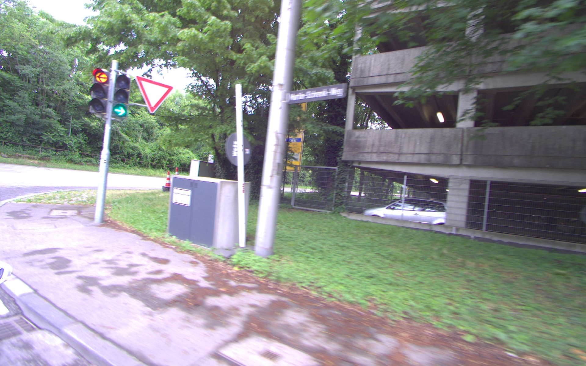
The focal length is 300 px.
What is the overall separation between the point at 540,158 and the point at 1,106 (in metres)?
35.0

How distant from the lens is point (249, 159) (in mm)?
5729

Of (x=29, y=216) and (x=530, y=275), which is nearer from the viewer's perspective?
(x=530, y=275)

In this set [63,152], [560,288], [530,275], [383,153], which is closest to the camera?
[560,288]

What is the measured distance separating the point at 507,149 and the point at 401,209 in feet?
11.9

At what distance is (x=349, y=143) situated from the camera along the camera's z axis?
11.9 m

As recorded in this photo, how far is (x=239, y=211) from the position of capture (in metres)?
5.88

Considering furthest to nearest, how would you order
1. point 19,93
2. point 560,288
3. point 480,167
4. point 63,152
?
point 63,152
point 19,93
point 480,167
point 560,288

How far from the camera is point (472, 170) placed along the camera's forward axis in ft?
32.1

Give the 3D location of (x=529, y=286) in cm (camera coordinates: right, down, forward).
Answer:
(366, 142, 468)

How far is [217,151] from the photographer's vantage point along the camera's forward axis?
1359 centimetres

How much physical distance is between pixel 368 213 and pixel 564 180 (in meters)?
6.08

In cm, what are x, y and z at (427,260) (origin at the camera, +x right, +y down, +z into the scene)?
(253, 128, 572)

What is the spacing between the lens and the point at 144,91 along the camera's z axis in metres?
6.78

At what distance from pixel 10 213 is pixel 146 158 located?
30.8m

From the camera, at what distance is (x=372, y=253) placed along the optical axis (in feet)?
19.8

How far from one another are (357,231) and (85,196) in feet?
30.8

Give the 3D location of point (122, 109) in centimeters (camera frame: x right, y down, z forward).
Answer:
(-373, -170, 654)

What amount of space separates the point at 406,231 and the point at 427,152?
290cm

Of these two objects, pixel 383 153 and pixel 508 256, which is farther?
pixel 383 153

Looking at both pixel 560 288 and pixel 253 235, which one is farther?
pixel 253 235

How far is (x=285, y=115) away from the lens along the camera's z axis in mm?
5110

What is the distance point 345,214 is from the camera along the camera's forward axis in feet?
38.5
